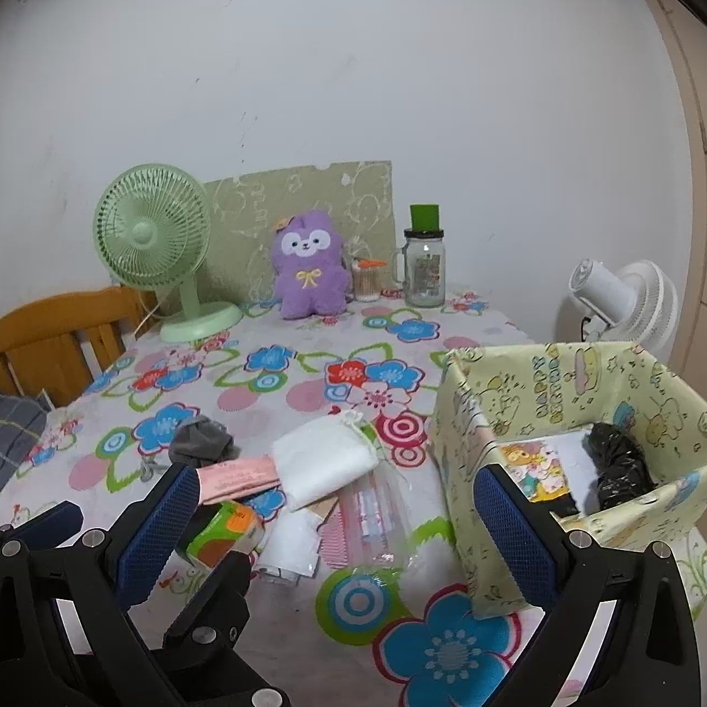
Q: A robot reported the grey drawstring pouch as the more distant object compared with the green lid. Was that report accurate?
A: no
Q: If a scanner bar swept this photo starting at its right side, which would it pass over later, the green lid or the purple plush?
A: the purple plush
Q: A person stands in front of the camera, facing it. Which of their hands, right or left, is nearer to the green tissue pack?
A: right
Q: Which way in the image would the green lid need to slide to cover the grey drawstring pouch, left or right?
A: left
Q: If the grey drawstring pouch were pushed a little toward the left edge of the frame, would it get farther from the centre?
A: yes
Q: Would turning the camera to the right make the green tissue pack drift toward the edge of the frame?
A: yes
